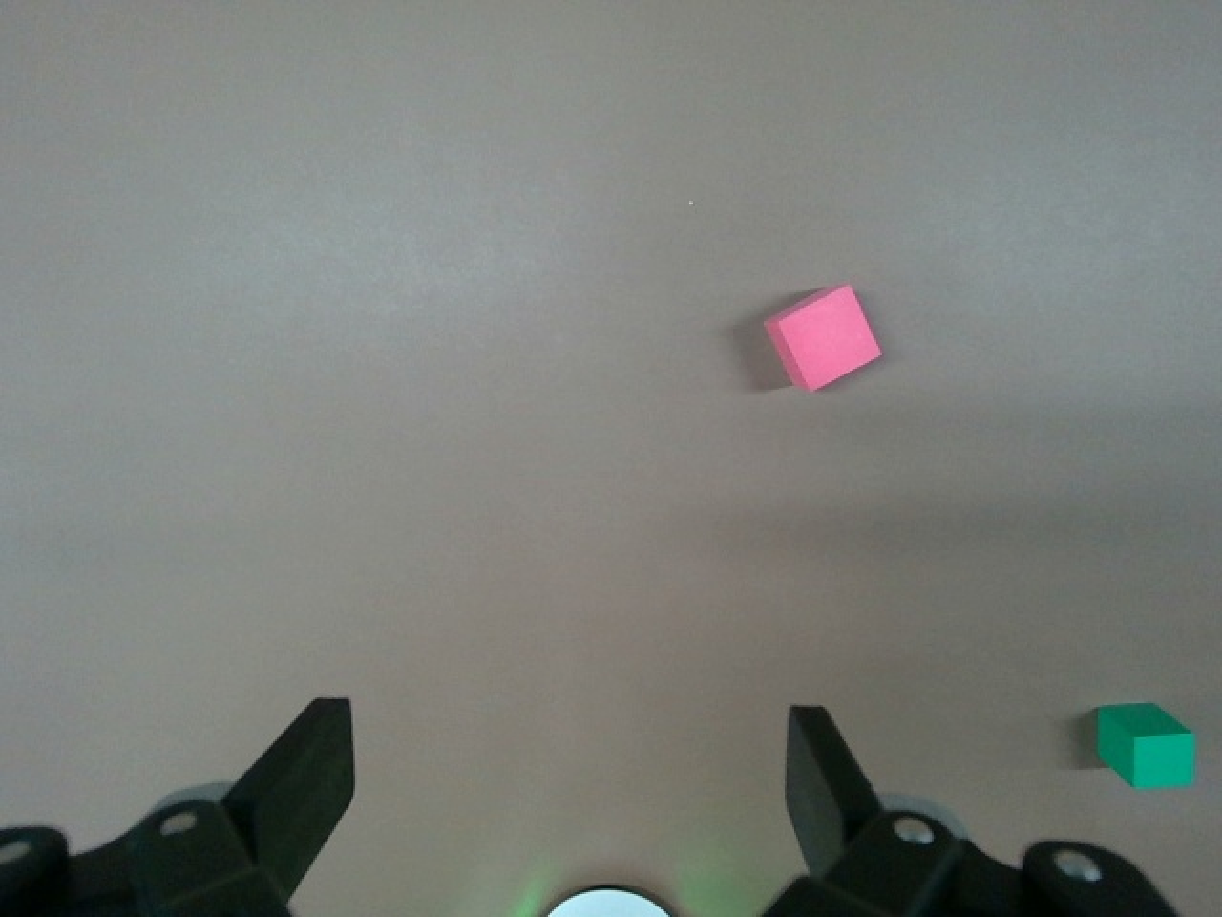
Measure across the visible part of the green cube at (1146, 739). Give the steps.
True size ≈ 7.2 cm
Edges: (1146, 703), (1146, 788)
Size in the image = 788 - 703 = 85 px
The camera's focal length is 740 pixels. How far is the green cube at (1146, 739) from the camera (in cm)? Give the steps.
Depth = focal length × true size / size in the image = 740 × 7.2 / 85 = 62.7 cm
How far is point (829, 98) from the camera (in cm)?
57.1
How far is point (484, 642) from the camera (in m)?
0.67
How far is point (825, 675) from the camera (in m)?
0.67
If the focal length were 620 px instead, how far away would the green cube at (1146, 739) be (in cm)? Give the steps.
Depth = focal length × true size / size in the image = 620 × 7.2 / 85 = 52.5 cm
